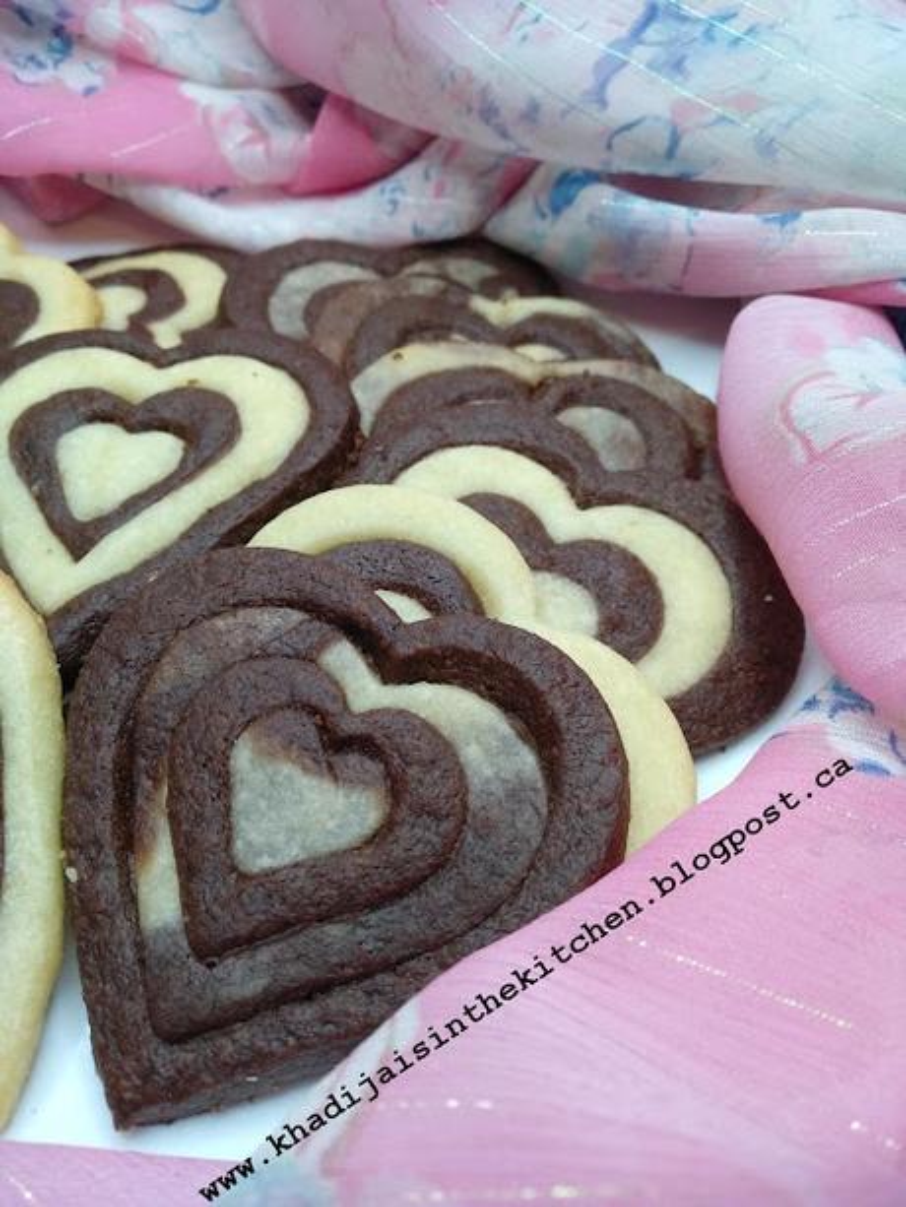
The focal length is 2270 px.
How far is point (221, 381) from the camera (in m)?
0.301
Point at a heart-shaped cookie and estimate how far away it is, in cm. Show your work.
Pixel: (353, 735)
Endpoints: (85, 979), (550, 644)
Size in the image = √((550 - 85)² + (979 - 644)²) = 573 px
Real size ≈ 6.3 cm
Depth = focal length × real size / size in the image = 2270 × 6.3 / 573 = 25.0 cm
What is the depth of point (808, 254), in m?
0.312
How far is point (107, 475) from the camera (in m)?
0.292
